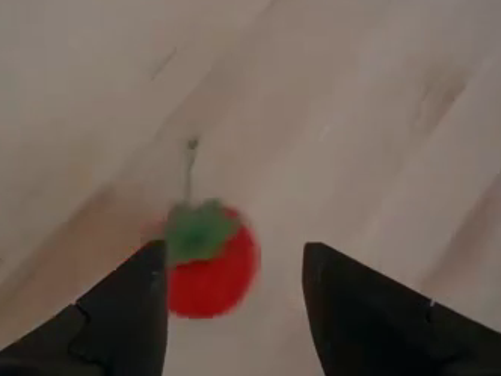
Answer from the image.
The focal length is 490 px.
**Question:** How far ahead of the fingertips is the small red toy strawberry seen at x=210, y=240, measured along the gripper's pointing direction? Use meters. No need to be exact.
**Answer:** 0.05 m

